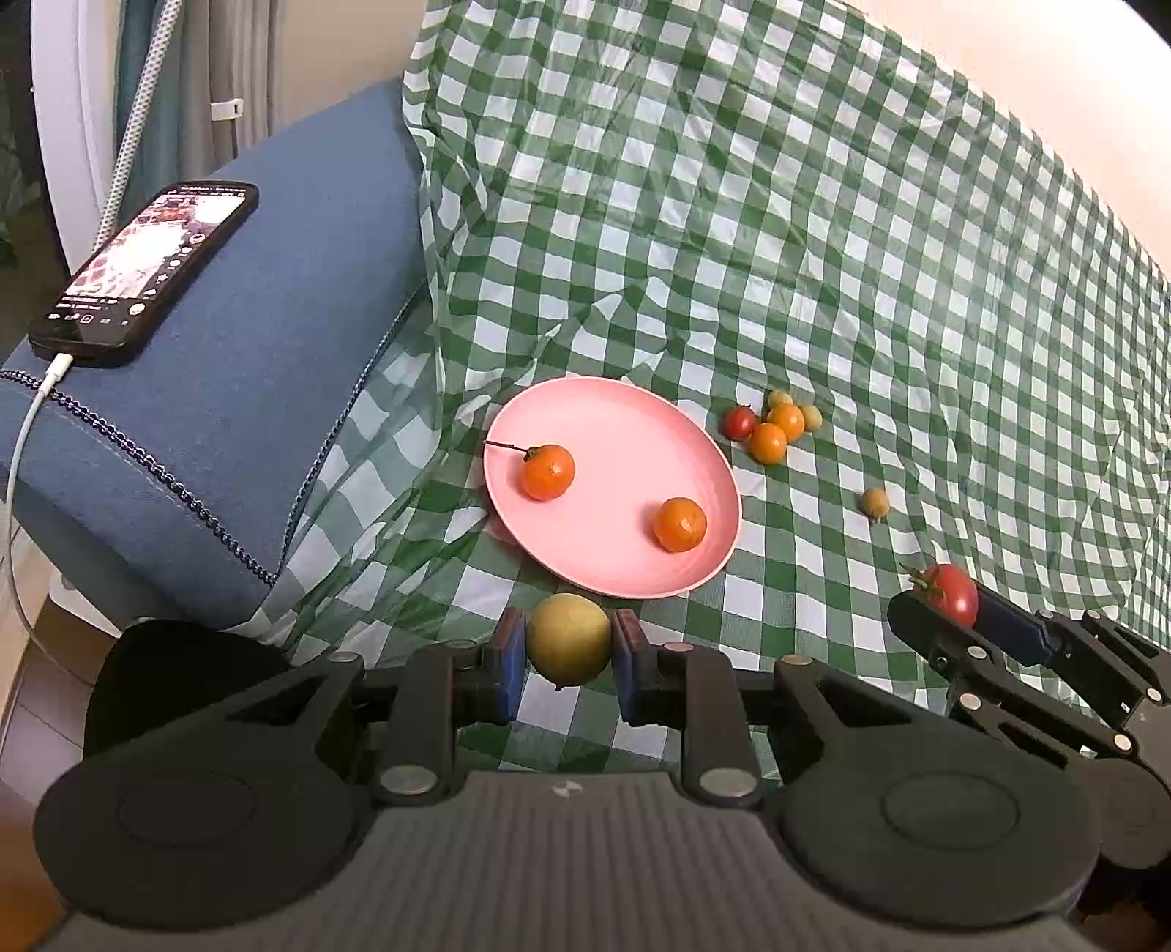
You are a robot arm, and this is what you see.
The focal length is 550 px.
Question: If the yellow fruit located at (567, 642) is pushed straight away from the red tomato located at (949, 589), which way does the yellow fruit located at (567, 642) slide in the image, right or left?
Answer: left

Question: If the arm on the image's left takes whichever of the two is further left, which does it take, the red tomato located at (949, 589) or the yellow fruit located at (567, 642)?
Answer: the yellow fruit

